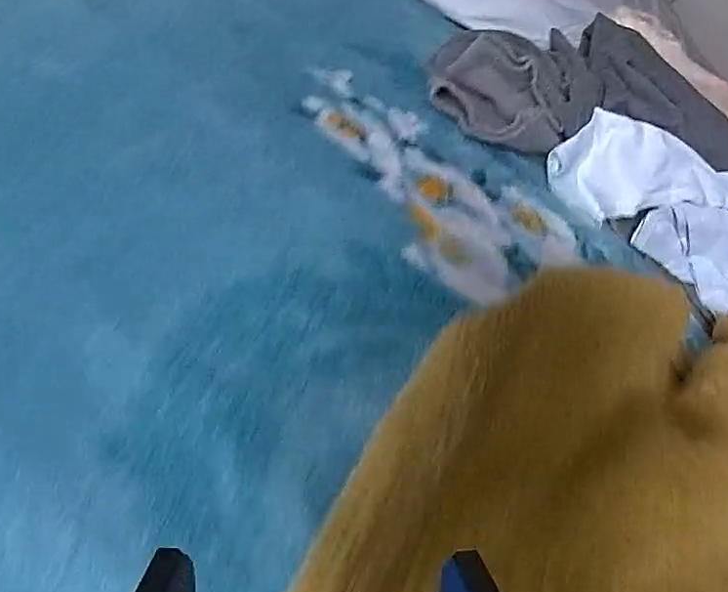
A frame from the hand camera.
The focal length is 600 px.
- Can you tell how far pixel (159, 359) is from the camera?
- Approximately 20.4 cm.
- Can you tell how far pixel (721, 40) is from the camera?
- Approximately 137.8 cm.
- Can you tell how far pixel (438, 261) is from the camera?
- Approximately 31.8 cm.
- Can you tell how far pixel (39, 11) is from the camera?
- Approximately 28.9 cm.
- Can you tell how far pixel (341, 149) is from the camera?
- Approximately 33.6 cm.
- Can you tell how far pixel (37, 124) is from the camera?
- Approximately 23.9 cm.
